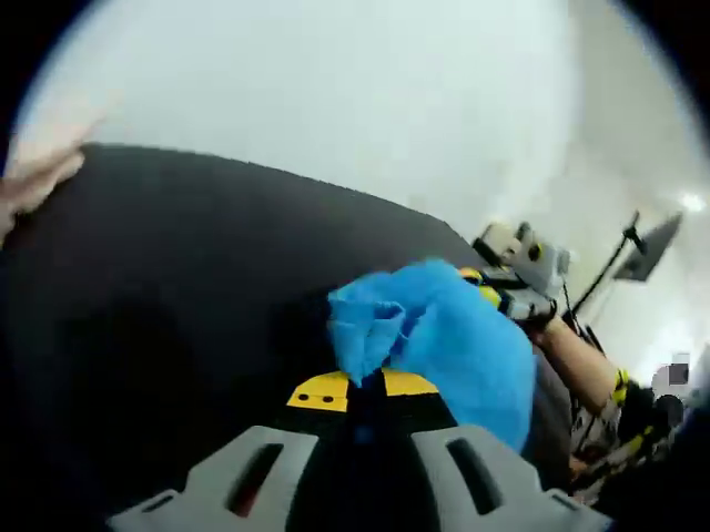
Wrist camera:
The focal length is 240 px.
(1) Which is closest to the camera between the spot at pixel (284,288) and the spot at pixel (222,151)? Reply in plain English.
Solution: Out of the spot at pixel (284,288) and the spot at pixel (222,151), closest to the camera is the spot at pixel (284,288).
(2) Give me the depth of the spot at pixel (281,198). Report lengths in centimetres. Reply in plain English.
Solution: The z-distance from the camera to the spot at pixel (281,198) is 28 cm.
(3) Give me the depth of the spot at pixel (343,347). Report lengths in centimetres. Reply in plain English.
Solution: The camera is separated from the spot at pixel (343,347) by 11 cm.
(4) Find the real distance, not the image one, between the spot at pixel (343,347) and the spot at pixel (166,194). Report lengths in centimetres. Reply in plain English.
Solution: The 3D distance between the spot at pixel (343,347) and the spot at pixel (166,194) comes to 22 cm.
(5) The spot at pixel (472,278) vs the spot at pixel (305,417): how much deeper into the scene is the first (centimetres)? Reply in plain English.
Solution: Along the optical axis, the spot at pixel (472,278) is offset behind the spot at pixel (305,417) by 20 cm.
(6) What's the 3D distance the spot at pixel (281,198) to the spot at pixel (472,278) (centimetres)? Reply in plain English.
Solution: The spot at pixel (472,278) lies at a distance from the spot at pixel (281,198) of about 26 cm.
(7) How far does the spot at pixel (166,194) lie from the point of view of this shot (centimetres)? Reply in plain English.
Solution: The spot at pixel (166,194) appears at a camera distance of 16 cm.
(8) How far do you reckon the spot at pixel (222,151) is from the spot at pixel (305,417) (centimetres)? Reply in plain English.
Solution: The spot at pixel (305,417) lies at a distance from the spot at pixel (222,151) of about 38 cm.
